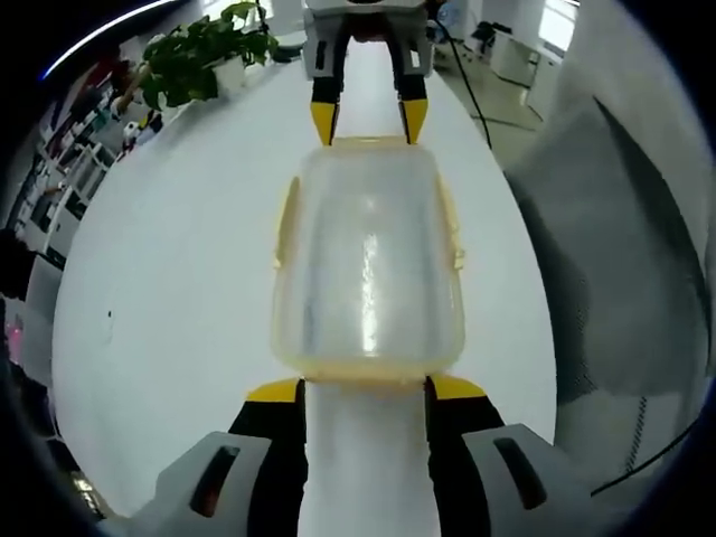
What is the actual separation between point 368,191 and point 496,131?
204.6 cm

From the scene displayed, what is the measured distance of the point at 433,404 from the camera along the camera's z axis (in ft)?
0.261

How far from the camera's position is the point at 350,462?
145 millimetres

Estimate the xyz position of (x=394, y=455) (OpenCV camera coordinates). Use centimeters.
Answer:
(2.4, 15.0, 14.7)

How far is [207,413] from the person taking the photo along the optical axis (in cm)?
16.0

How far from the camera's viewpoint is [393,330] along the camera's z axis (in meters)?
0.179

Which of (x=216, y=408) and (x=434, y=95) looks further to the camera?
(x=434, y=95)

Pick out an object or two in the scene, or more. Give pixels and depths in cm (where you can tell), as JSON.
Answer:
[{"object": "clear food container", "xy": [368, 263]}, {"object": "white worktop", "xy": [168, 290], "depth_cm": 21.5}]

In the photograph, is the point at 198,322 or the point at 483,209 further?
the point at 483,209

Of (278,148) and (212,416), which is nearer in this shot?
(212,416)

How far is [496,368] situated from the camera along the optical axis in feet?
0.558

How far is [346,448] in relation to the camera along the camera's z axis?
0.151 metres

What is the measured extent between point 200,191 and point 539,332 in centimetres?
45.8

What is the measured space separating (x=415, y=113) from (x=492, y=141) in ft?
6.134

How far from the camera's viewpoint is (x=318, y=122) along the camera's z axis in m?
0.171

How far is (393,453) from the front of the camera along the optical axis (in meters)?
0.148

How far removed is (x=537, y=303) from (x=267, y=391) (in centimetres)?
23.9

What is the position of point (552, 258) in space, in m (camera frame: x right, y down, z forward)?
(0.222, -0.012, 0.215)
